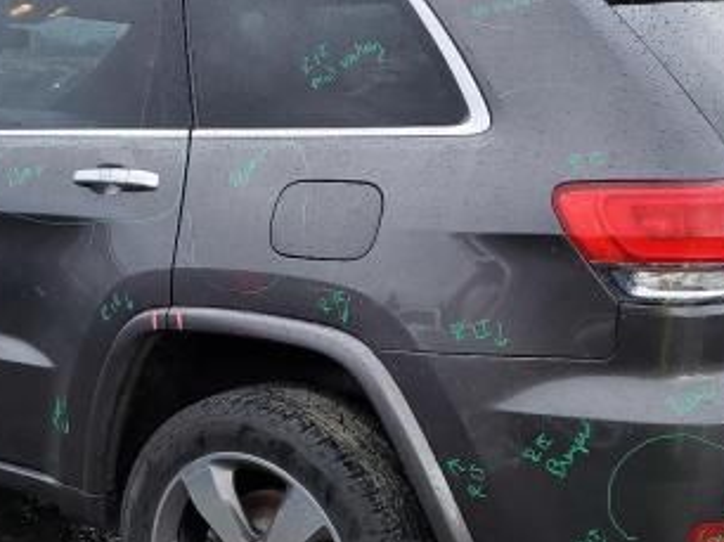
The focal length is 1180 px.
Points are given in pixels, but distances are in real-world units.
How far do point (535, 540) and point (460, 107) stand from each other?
0.86 m

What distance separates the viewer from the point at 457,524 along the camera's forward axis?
2.34 meters

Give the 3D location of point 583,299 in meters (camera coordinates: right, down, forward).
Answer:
(0.39, 0.05, 2.18)

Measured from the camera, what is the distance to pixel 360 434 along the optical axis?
248 cm

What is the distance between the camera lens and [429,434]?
2337 millimetres

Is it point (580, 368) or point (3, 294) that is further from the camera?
point (3, 294)

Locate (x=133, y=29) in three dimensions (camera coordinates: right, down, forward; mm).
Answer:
(-575, -607, 2964)

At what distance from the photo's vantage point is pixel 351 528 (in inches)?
95.4

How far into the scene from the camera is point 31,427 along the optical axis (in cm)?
298

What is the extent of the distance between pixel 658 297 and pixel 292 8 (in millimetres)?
1078

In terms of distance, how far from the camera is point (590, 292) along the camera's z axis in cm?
218

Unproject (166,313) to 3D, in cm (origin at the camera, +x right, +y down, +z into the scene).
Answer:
(-44, 10, 263)

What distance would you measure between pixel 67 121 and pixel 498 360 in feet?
4.51

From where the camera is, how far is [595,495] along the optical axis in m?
2.20

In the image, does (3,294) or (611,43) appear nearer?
(611,43)

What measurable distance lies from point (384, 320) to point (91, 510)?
3.50 ft

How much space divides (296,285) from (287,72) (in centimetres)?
52

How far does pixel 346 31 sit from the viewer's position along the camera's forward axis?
2.60 metres

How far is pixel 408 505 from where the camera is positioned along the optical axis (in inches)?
96.1

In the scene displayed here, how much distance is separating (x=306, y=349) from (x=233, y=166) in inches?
17.6

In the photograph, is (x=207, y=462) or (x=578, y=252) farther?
(x=207, y=462)
